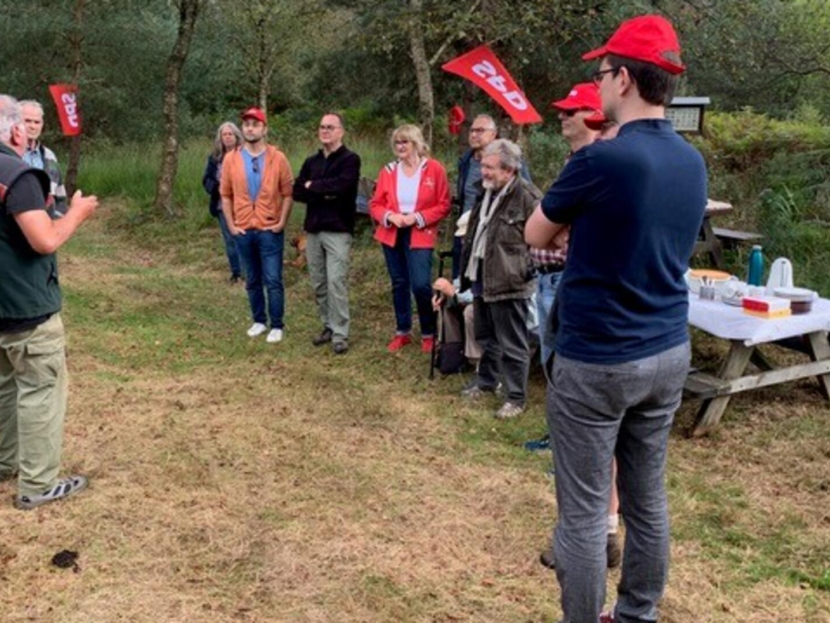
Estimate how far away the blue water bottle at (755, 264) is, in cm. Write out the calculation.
Edges: (757, 244), (754, 286)
True span ~ 23.8 cm
Span in the image = sqrt((757 - 754)**2 + (286 - 244)**2) = 42 px
Focal length ~ 800 px
Distance = focal length * true span / span in the image = 800 * 23.8 / 42 = 453.3 cm
